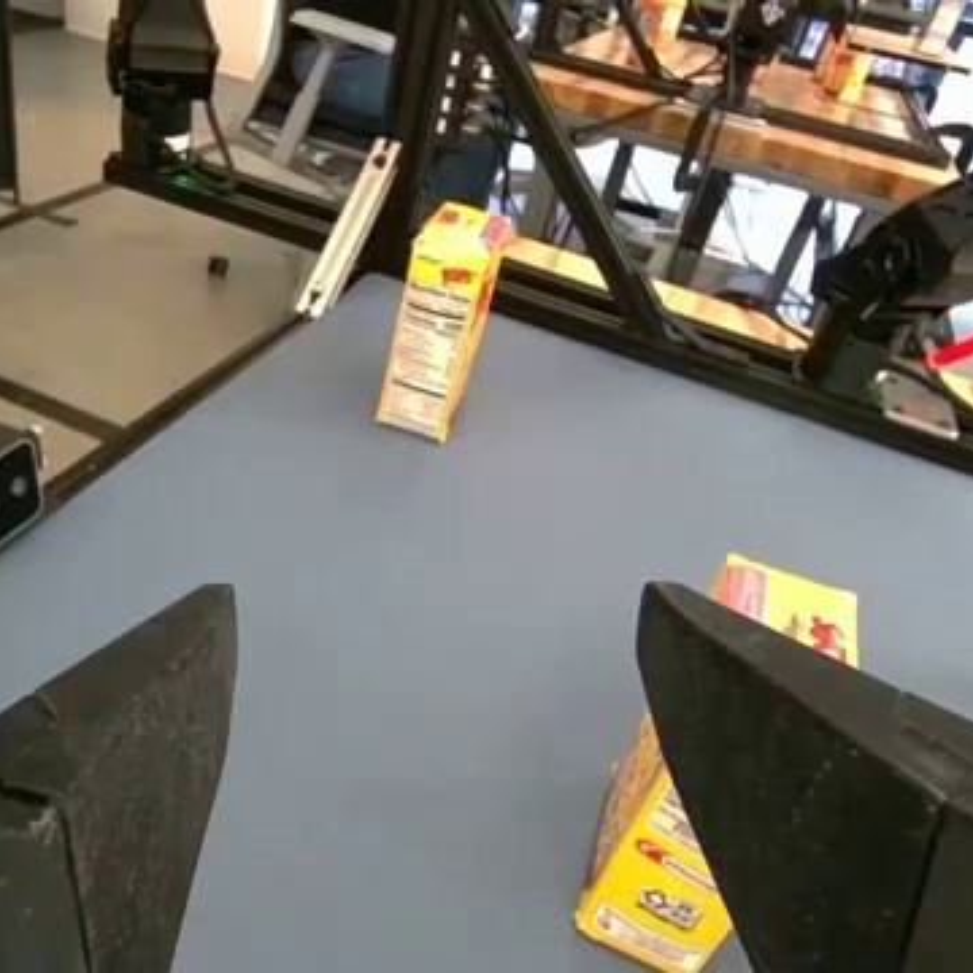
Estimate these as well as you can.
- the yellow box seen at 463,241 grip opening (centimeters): 5
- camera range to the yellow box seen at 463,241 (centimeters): 48
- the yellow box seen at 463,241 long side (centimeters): 13
